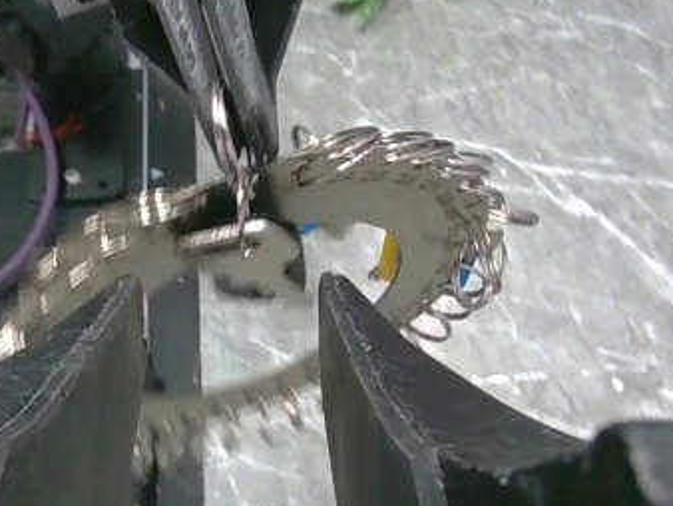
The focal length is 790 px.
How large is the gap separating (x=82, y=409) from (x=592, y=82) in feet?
1.851

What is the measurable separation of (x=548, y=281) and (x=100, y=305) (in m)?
0.442

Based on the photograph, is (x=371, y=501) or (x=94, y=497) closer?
(x=371, y=501)

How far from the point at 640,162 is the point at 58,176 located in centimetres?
41.1

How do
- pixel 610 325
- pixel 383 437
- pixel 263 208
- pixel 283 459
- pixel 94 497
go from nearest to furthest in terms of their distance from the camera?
pixel 383 437 → pixel 94 497 → pixel 263 208 → pixel 283 459 → pixel 610 325

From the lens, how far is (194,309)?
0.517 metres

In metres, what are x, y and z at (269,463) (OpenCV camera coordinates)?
(-0.041, 0.125, 0.477)

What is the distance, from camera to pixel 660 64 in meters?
0.602

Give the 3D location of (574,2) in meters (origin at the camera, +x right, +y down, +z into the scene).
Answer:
(0.187, -0.198, 0.626)

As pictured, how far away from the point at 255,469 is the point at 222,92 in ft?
1.190

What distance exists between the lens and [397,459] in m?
0.070

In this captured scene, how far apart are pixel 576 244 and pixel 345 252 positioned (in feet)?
0.503

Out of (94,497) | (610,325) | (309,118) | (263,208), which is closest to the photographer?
(94,497)

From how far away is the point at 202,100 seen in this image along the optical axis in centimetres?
15.1

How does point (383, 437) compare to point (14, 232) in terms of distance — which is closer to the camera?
point (383, 437)

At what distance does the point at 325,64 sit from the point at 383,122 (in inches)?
2.70

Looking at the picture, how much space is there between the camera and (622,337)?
0.515 meters

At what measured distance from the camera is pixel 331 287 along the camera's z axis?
13.5 centimetres

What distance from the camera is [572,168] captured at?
1.851ft

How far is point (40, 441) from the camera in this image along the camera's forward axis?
0.080 metres

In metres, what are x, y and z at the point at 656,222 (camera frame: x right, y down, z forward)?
(0.213, -0.022, 0.548)

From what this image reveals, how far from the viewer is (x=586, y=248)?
539 millimetres

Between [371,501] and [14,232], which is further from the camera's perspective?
[14,232]
